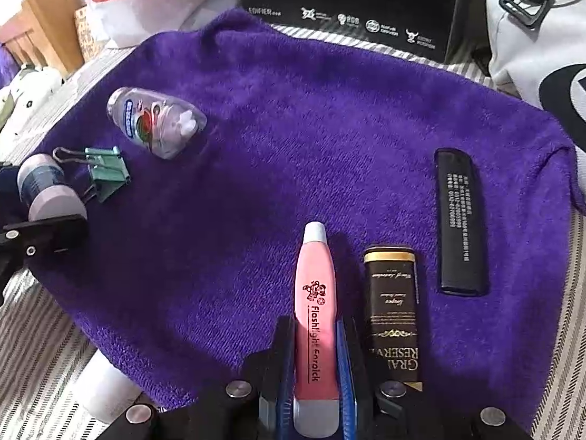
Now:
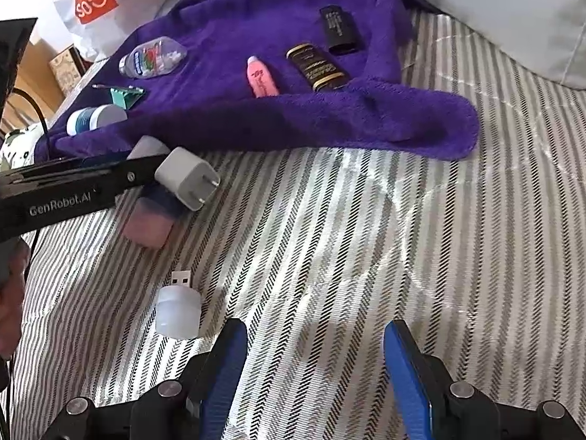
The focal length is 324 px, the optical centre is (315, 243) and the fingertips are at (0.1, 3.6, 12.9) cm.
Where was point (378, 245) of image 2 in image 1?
out of view
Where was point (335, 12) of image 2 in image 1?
[463, 179]
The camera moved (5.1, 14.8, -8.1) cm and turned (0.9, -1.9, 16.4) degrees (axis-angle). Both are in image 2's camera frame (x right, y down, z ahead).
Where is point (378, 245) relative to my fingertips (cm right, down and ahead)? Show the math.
Same point in image 1: out of view, so can't triangulate
Depth ≈ 15.0 cm
Right of the camera = (x - centre x) · depth / focal length = (378 - 315) · 15.0 / 324 = 2.9 cm
Down from the camera = (y - centre y) · depth / focal length = (245 - 243) · 15.0 / 324 = 0.1 cm
From the fingertips = (right, down, depth) - fingertips = (2.9, 0.1, 15.0) - (0.1, 3.6, 12.9) = (2.8, -3.5, 2.1) cm
Between the fingers? no
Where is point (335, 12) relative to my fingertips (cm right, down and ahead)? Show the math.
Same point in image 1: (463, 179)
Lens distortion: too large to triangulate
Depth ≈ 23.0 cm
Right of the camera ≈ 1.8 cm
Down from the camera ≈ -20.0 cm
From the fingertips = (right, down, depth) - fingertips = (1.8, -20.0, 23.0) - (0.1, 3.6, 12.9) = (1.7, -23.6, 10.1) cm
Between the fingers? no
